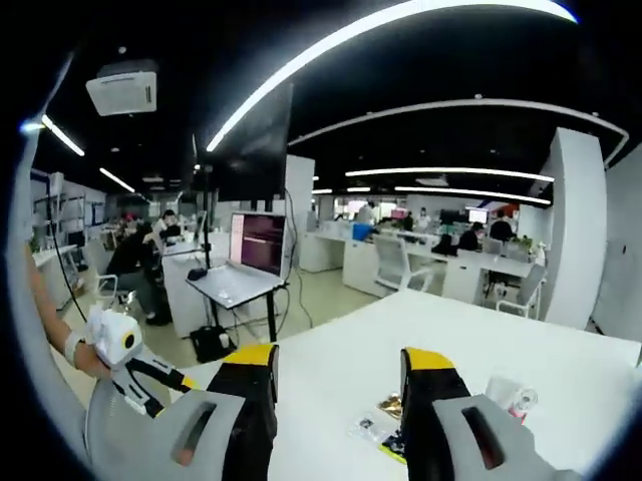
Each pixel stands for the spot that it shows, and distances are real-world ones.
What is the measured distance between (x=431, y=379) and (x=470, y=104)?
2.86 meters

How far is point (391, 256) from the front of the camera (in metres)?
1.99

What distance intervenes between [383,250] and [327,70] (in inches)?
84.96

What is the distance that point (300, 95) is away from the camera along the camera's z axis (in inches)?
91.29

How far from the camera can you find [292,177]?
14.779 feet

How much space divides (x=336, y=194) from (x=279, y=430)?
18.991 feet

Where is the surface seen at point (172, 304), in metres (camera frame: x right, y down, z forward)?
(-1.361, 0.440, 1.346)

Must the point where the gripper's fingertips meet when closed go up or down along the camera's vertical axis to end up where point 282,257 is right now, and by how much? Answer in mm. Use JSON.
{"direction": "up", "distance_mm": 36}

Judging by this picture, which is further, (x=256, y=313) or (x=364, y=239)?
(x=364, y=239)

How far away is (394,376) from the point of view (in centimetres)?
45.3

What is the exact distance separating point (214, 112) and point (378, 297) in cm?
368.3

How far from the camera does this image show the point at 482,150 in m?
3.02

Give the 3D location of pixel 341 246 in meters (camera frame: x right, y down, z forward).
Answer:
(0.121, -0.105, 4.089)

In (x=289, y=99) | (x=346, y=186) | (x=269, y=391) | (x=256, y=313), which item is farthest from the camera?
(x=346, y=186)

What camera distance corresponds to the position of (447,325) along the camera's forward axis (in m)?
0.70

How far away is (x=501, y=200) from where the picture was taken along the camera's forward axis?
4202 millimetres

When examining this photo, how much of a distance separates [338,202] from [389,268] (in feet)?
13.48

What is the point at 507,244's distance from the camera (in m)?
2.67

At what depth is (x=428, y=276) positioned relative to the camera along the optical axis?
2008mm

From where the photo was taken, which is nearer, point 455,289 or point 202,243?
point 202,243

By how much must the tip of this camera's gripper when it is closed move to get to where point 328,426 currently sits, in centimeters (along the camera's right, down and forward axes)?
(-2.4, 27.5, 17.2)

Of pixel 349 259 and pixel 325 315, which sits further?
pixel 349 259

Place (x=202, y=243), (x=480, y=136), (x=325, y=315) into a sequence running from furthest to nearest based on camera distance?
(x=480, y=136) > (x=325, y=315) > (x=202, y=243)

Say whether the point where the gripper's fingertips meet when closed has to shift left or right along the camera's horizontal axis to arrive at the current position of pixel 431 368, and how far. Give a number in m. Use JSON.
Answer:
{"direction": "right", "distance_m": 0.033}

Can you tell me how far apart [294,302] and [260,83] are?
2.71 meters

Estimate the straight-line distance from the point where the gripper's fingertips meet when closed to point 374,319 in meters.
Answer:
0.69

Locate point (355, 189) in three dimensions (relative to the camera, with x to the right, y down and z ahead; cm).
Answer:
(55.1, -167.0, 557.7)
